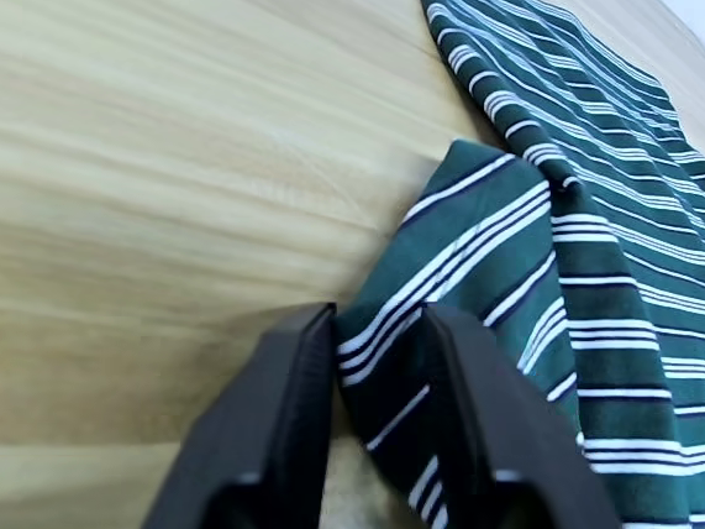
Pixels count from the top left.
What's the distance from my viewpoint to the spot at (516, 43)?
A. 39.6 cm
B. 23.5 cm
B
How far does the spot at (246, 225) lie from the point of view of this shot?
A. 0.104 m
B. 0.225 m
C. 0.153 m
A
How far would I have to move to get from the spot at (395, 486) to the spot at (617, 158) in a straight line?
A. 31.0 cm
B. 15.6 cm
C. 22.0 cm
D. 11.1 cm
C
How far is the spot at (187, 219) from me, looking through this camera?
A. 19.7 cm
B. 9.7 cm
B
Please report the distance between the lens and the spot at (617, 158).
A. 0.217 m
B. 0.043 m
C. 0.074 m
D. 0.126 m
A
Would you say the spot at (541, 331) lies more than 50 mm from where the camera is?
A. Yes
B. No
A
